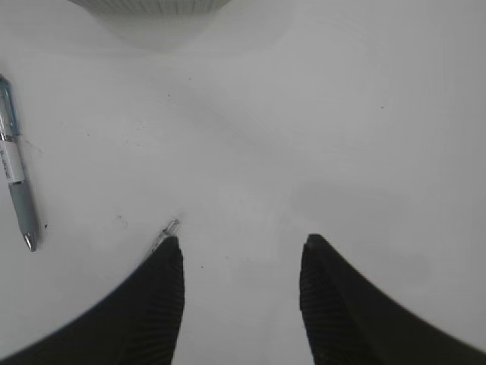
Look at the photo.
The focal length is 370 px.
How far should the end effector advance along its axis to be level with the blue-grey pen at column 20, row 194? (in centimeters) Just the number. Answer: 15.7
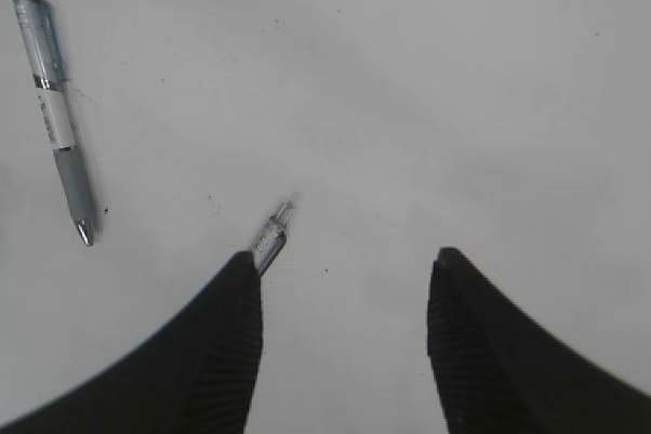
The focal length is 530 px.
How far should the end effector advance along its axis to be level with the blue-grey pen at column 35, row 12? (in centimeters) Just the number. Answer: 18.7
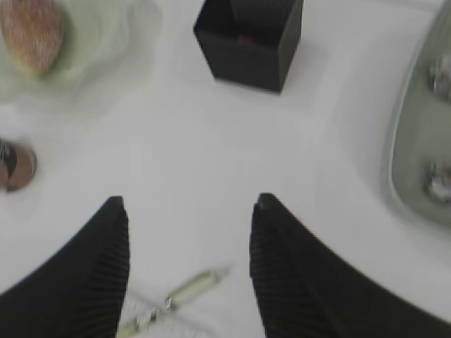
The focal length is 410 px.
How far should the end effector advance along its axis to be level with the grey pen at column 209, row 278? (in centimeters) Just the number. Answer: 17.8
